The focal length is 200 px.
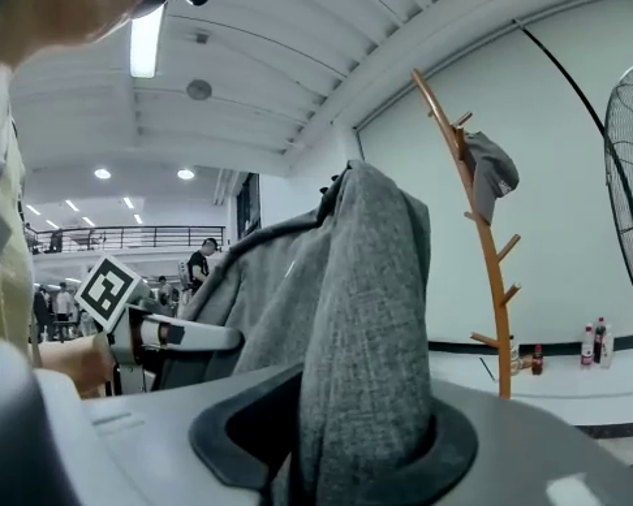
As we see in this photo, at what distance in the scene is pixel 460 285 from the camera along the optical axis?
3.472ft

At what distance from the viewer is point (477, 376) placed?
2.448 feet

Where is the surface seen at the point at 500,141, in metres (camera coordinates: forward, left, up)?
(0.806, -1.070, 0.707)

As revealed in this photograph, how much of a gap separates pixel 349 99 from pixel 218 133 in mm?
1509

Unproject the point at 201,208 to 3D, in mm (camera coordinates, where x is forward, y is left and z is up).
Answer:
(6351, 3975, 1562)

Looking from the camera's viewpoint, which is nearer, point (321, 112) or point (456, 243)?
point (456, 243)

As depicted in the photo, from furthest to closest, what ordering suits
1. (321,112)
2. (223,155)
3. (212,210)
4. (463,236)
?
(212,210)
(223,155)
(321,112)
(463,236)

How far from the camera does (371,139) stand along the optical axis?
67.21 inches

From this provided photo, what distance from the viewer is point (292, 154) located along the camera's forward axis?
2442mm

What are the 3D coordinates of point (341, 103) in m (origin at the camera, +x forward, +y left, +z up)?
(1.671, -0.214, 1.460)

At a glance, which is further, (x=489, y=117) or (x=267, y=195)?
(x=267, y=195)

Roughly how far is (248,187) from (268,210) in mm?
3303

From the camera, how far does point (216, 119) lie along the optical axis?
1.850 meters

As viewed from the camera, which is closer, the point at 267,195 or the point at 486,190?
the point at 486,190

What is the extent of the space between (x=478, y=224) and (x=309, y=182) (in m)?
2.055

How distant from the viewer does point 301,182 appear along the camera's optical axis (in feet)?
7.853

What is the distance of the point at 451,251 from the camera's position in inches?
44.12

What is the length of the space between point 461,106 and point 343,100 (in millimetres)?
1079

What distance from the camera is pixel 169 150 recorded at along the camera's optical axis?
6.292ft

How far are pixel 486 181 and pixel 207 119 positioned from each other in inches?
98.86

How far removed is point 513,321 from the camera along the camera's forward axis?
2.429 ft

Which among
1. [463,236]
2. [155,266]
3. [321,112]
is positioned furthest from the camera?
[155,266]

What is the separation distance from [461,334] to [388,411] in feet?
4.624
